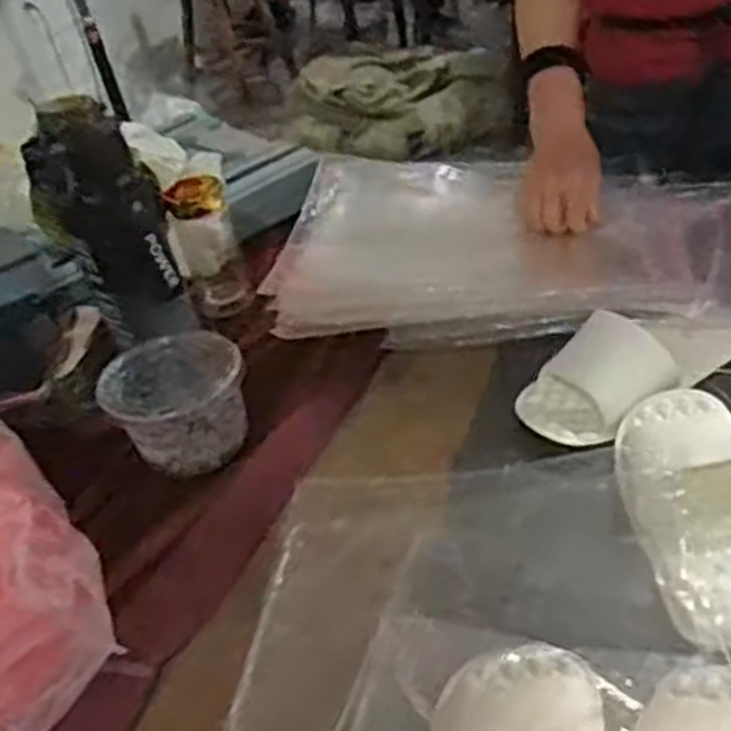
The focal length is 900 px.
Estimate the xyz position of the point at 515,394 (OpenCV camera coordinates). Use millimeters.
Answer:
(125, 24, 734)

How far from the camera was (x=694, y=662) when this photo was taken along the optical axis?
0.509 metres

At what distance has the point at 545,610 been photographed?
57.9cm

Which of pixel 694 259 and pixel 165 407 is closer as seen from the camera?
pixel 165 407

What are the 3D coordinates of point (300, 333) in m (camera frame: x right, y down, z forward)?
(-0.055, -0.027, 0.816)

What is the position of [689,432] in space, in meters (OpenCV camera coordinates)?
(0.238, 0.049, 0.634)

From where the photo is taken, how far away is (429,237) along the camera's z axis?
3.132ft

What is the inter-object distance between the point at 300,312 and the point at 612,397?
29.1cm

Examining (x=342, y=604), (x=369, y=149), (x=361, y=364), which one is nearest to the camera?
(x=342, y=604)

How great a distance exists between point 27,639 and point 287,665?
15.2 cm

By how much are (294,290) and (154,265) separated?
131 mm

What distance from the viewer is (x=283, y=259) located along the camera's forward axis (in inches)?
35.83

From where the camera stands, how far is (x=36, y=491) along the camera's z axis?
59.6cm

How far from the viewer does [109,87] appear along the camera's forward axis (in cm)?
267.7

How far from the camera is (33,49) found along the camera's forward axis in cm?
253.0

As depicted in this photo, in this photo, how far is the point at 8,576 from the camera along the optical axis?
20.26 inches

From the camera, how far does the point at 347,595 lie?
0.615 metres

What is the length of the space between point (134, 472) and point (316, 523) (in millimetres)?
170

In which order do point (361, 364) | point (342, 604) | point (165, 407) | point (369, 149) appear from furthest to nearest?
1. point (369, 149)
2. point (361, 364)
3. point (165, 407)
4. point (342, 604)

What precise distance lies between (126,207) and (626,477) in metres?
0.438

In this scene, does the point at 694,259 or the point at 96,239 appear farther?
the point at 694,259

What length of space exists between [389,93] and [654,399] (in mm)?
1984

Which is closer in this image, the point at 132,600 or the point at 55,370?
the point at 132,600
